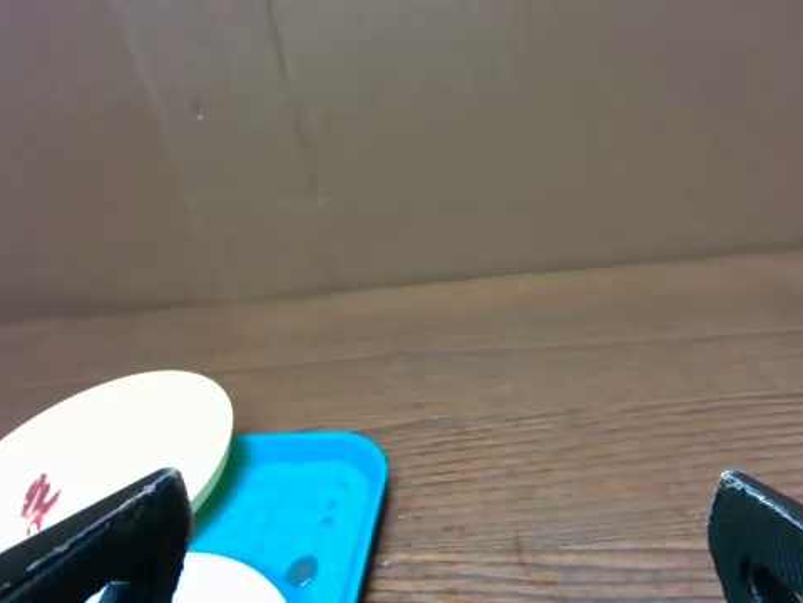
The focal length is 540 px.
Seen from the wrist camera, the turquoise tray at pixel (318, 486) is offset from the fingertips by 3 inches left.
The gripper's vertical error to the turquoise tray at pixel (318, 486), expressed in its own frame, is 7 inches down.
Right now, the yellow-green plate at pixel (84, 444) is 17 inches from the gripper tips.
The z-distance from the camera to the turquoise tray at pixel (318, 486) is 14 inches.
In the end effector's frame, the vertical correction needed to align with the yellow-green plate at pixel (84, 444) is 8 inches down.
